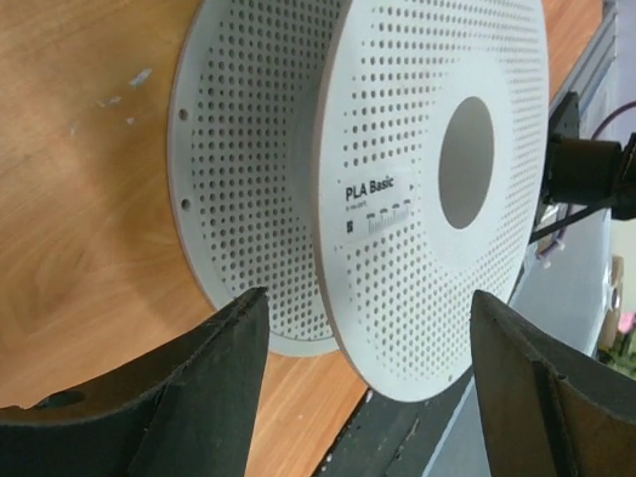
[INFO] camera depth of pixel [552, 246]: 54.8 centimetres
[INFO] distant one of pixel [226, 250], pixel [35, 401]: pixel [226, 250]
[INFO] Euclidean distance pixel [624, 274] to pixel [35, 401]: 268.9 centimetres
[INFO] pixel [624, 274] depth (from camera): 235.9 centimetres
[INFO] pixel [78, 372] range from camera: 16.9 centimetres
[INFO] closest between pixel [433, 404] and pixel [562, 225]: pixel [433, 404]
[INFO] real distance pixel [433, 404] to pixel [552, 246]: 26.9 centimetres
